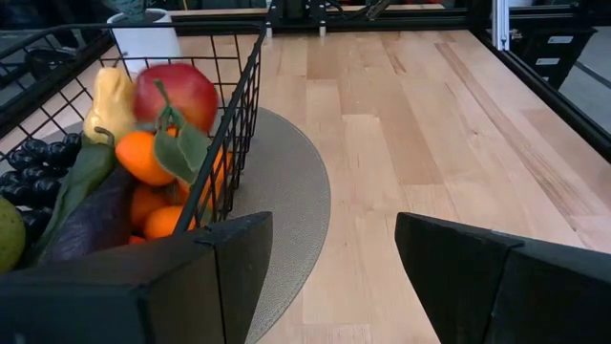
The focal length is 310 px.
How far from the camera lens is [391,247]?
26.0 centimetres

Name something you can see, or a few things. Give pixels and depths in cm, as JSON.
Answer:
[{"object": "purple eggplant", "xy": [91, 220], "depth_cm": 19.3}]

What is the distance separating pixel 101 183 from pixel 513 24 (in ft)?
2.345

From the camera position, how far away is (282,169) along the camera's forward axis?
0.338 meters

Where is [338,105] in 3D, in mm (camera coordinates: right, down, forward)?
(42, -98, 433)

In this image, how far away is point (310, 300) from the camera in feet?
0.725

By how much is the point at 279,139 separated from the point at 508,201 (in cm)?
25.6

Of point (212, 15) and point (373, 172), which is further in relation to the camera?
point (212, 15)

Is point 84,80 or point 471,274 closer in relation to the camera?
point 471,274

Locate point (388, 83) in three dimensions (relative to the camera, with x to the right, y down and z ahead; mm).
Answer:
(122, -140, 472)

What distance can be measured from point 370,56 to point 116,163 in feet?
1.475

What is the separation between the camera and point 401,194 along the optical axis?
310mm

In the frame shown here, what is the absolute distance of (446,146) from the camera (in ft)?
1.178

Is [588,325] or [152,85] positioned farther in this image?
[152,85]

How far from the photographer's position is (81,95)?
0.473m

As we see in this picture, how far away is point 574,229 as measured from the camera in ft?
0.898

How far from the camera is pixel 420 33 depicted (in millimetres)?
626

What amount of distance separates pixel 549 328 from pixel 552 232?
28.0cm
